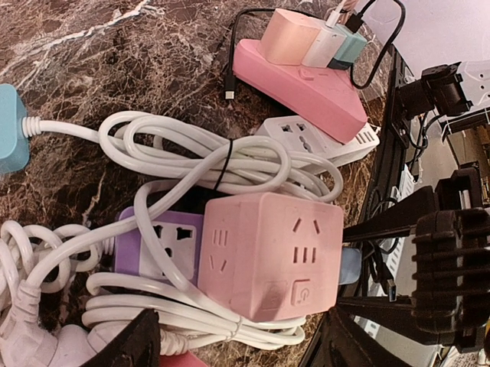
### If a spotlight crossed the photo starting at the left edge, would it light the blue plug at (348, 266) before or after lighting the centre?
after

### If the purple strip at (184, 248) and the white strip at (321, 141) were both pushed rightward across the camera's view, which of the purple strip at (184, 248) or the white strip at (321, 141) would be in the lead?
the white strip

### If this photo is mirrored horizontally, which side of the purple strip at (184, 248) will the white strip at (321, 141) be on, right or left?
left

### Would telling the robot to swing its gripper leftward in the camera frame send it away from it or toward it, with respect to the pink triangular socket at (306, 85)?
away from it

